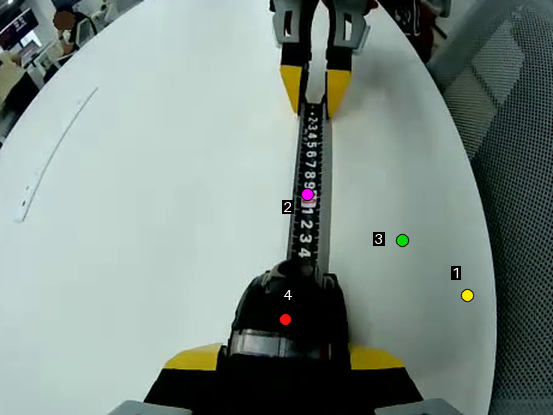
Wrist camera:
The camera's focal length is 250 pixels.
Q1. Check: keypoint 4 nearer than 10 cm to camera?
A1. yes

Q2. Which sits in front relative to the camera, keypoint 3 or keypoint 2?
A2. keypoint 3

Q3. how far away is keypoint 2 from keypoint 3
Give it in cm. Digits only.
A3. 7.8

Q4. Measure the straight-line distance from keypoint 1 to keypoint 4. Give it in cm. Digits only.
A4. 14.5

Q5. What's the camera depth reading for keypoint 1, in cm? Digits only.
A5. 13.6

